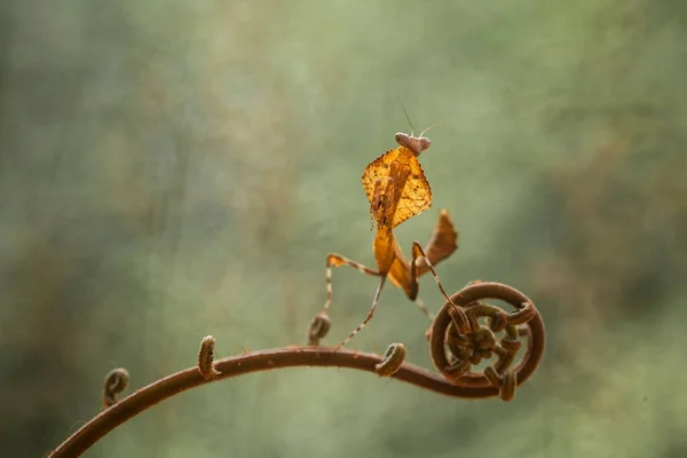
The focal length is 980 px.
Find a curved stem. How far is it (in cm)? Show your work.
Location: (249, 368)
Edges: (53, 450), (496, 388)
Size in pixels = √((496 − 53)² + (450 − 388)²) = 447 px
Physical size ≈ 8.2 cm
Distance from the camera = focal length × physical size ÷ size in pixels = 980 × 8.2 ÷ 447 = 18.0 cm
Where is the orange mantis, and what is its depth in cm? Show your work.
Location: (391, 211)
Edges: (345, 344), (409, 119)
Size in pixels = √((409 − 345)² + (344 − 119)²) = 234 px
Physical size ≈ 4.7 cm
Distance from the camera = focal length × physical size ÷ size in pixels = 980 × 4.7 ÷ 234 = 19.7 cm
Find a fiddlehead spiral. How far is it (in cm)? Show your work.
Location: (487, 339)
Edges: (429, 336), (544, 341)
Size in pixels = √((544 − 429)² + (341 − 336)²) = 115 px
Physical size ≈ 2.1 cm
Distance from the camera = focal length × physical size ÷ size in pixels = 980 × 2.1 ÷ 115 = 17.9 cm
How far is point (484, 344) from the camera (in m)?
0.181
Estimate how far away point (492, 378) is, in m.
0.181
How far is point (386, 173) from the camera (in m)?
0.198
